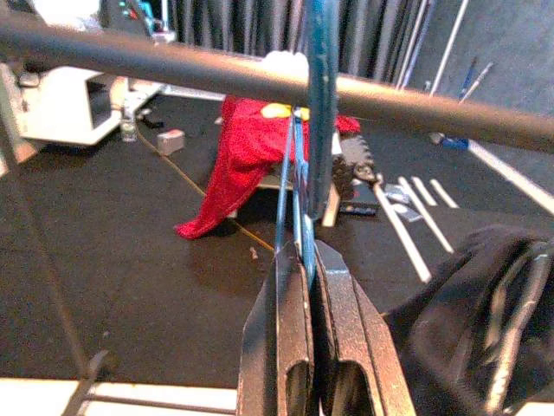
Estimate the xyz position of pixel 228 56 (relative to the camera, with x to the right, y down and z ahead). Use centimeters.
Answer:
(-2.4, -7.0, 16.6)

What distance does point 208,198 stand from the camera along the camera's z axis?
4.238 ft

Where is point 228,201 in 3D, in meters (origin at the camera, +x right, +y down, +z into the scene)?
(-0.177, -0.011, 1.255)

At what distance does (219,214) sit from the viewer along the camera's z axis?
1.298 metres

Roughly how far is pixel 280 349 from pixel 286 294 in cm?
1.4

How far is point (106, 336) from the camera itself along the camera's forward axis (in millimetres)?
971

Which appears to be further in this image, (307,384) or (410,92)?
(410,92)

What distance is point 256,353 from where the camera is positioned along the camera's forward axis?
0.069m

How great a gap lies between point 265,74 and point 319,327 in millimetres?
126

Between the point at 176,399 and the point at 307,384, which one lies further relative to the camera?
the point at 176,399

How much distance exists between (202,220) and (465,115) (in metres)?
1.226

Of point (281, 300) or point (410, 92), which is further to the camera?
point (410, 92)

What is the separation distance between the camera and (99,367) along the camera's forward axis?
792mm

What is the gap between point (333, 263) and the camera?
8.7 cm

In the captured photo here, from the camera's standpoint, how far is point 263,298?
3.22 inches

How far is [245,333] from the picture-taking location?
76mm

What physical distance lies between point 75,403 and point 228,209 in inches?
28.21

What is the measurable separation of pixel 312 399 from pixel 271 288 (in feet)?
0.080

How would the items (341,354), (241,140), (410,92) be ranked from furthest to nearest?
(241,140) → (410,92) → (341,354)

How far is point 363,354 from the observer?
0.066 m

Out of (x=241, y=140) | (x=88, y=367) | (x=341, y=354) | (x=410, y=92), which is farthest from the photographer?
(x=241, y=140)

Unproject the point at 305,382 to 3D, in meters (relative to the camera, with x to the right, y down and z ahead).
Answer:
(0.005, 0.033, 0.065)
